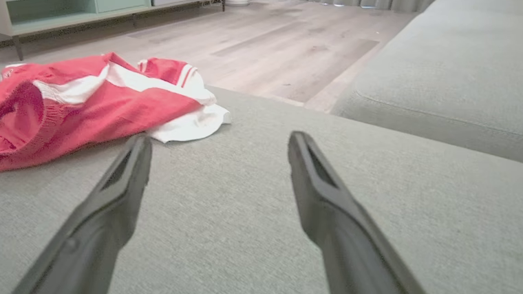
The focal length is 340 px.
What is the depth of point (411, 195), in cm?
28.6
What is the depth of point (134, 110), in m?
0.366
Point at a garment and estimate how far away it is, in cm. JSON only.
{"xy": [59, 107], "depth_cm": 32.8}
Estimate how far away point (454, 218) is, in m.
0.260
